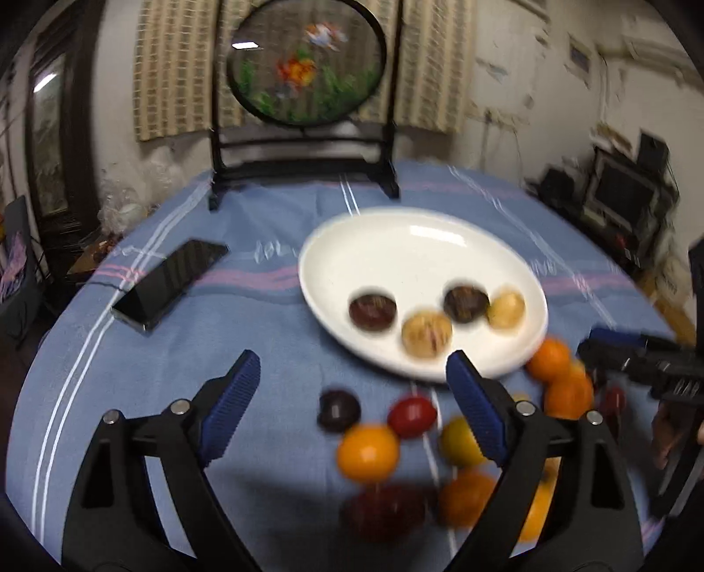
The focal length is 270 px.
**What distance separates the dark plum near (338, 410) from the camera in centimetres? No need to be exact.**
approximately 15 centimetres

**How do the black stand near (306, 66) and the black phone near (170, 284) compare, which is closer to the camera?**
the black phone

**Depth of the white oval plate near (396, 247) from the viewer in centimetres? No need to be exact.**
approximately 33 centimetres

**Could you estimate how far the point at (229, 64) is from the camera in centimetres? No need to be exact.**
approximately 33 centimetres

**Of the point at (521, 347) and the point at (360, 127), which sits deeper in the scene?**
the point at (360, 127)

